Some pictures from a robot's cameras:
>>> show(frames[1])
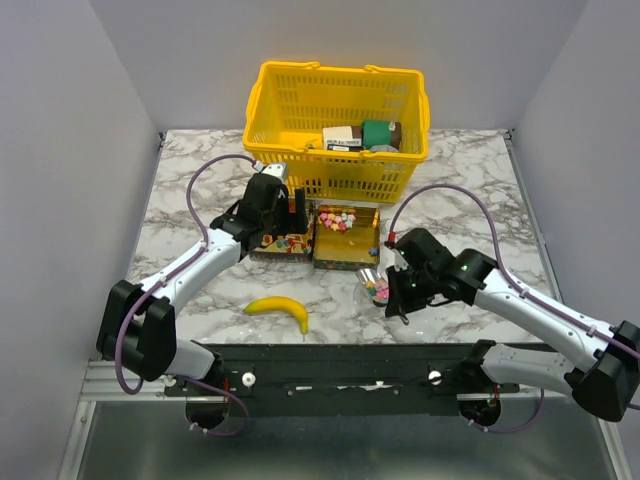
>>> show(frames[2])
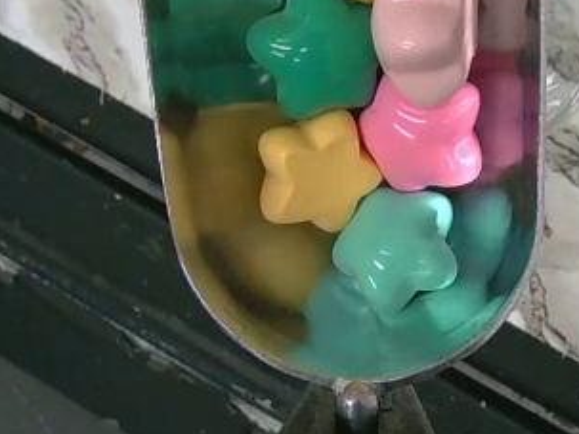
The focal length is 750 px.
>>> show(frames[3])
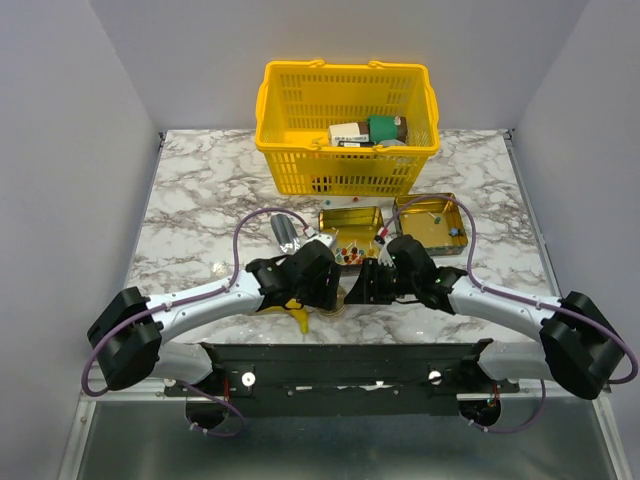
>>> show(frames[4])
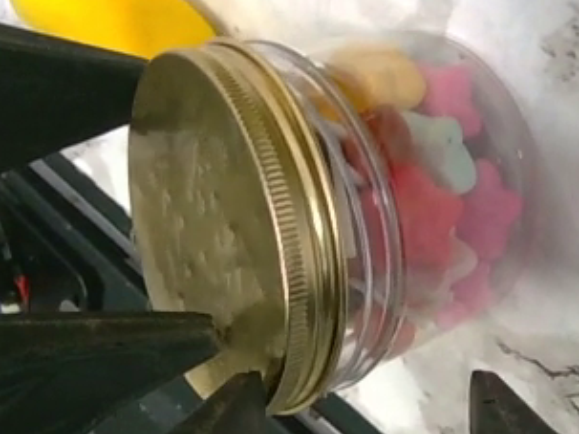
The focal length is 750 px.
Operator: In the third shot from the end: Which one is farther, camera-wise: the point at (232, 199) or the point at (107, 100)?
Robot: the point at (107, 100)
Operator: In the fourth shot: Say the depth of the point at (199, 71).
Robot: about 6.0 inches
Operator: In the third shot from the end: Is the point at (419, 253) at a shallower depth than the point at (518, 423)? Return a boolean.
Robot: true
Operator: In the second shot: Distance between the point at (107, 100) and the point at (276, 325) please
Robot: about 7.5 inches
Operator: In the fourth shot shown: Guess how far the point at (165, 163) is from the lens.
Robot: about 6.9 inches
